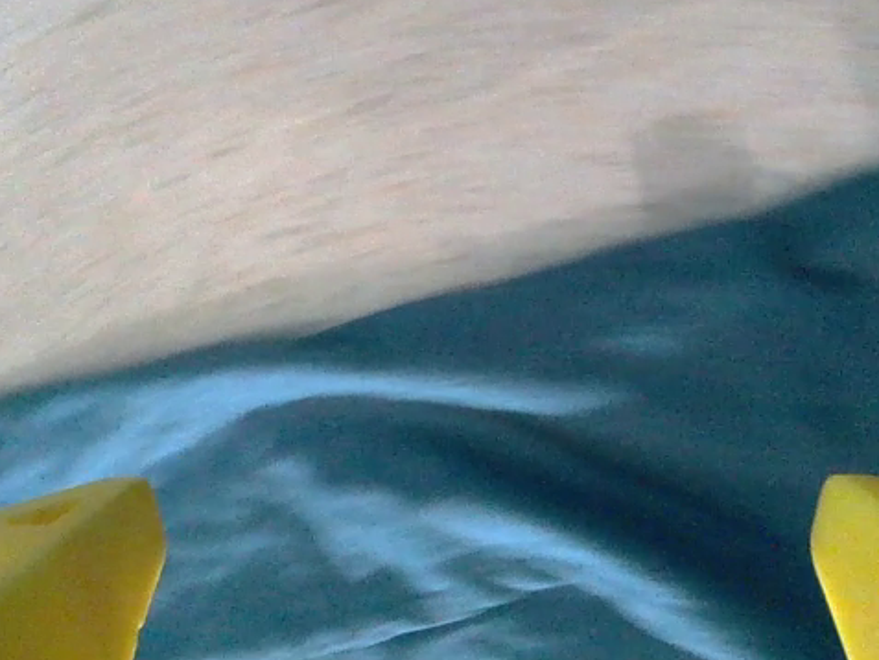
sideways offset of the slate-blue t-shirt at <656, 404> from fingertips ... 4.6 centimetres to the right.
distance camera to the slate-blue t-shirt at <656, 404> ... 19.0 centimetres.
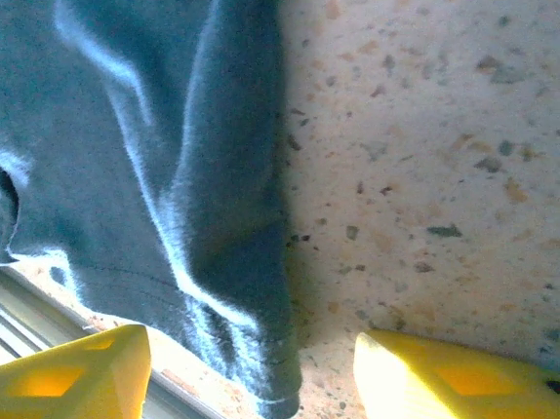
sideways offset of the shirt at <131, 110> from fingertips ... 3.1 centimetres to the left.
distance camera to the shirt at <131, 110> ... 9.4 centimetres.
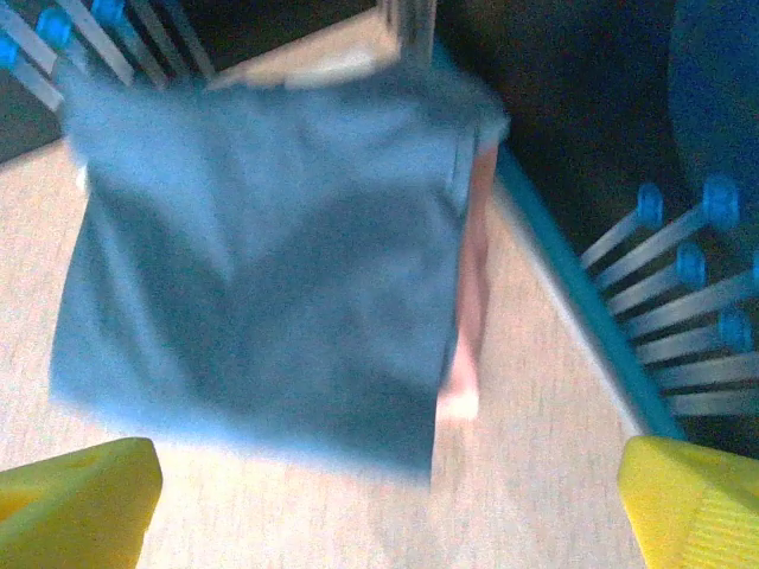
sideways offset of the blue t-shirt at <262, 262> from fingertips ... 7.1 centimetres to the left.
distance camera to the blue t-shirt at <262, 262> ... 27.1 centimetres.
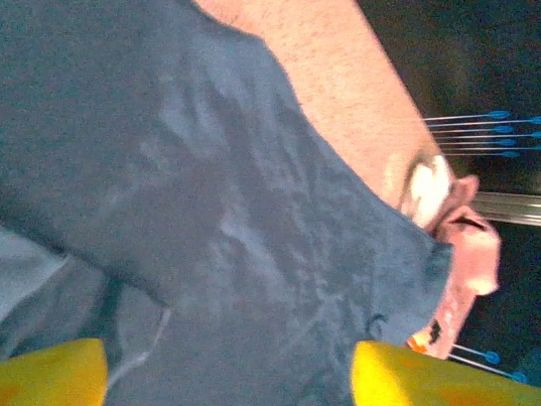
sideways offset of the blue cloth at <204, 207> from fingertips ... 1.7 centimetres to the left.
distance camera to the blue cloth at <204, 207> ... 25.9 centimetres.
